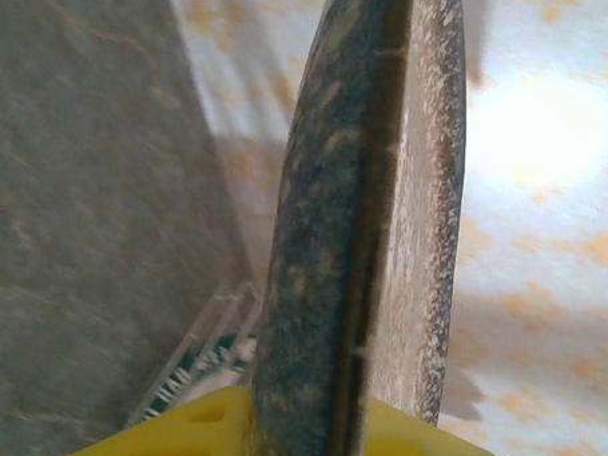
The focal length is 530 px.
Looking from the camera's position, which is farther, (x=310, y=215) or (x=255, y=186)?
(x=255, y=186)

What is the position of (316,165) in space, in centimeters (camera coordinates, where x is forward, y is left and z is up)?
(6.3, -0.1, 0.8)

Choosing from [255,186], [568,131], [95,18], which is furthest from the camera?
[255,186]

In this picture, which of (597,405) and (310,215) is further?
(597,405)

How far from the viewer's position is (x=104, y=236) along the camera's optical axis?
1.236 feet

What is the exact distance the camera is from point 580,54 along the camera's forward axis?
350mm

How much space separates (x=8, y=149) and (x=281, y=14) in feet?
0.729

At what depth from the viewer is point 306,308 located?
0.191 feet

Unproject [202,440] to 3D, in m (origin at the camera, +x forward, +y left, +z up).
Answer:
(0.072, 0.014, -0.029)

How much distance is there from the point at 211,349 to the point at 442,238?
259mm

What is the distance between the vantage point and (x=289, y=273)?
0.204ft

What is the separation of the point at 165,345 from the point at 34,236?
169 millimetres

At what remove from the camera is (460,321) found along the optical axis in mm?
528

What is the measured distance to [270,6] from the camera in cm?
40.2

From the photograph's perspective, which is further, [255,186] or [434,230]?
[255,186]

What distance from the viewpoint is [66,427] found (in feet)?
1.165

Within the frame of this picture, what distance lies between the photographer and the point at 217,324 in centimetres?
46.4

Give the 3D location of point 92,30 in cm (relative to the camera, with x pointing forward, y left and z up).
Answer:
(35.2, 14.5, 13.6)

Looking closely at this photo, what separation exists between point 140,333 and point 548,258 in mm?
345

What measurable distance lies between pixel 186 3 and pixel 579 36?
29.3 centimetres

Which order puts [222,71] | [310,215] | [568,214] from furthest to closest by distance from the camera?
[222,71], [568,214], [310,215]

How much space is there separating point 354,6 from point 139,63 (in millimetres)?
366

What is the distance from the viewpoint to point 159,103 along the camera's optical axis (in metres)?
0.421
